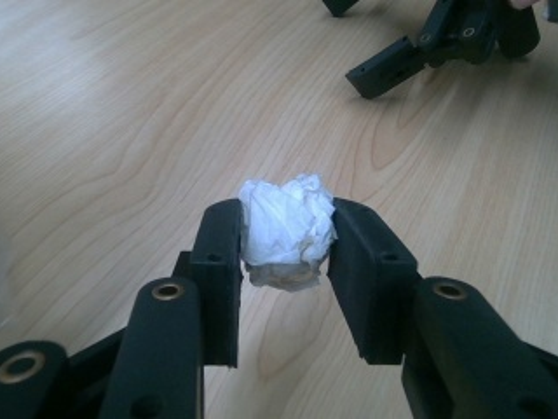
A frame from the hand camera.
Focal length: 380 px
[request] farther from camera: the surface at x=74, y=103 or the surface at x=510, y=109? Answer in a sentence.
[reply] Looking at the surface at x=74, y=103 and the surface at x=510, y=109, the one further back is the surface at x=510, y=109.
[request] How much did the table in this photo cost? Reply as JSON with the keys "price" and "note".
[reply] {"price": null, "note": "The photo does not show what the table cost."}
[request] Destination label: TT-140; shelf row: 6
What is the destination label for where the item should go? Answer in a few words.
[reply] Label TT-140
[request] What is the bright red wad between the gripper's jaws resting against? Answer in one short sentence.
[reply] The wad is white, not red, and it is held between two black jaws.
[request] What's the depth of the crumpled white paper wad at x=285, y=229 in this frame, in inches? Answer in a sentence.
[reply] From the look of it, the crumpled white paper wad at x=285, y=229 is 3.7in from the camera.
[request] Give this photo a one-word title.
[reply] Gripped
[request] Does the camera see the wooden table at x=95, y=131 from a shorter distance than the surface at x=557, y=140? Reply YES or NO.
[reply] YES
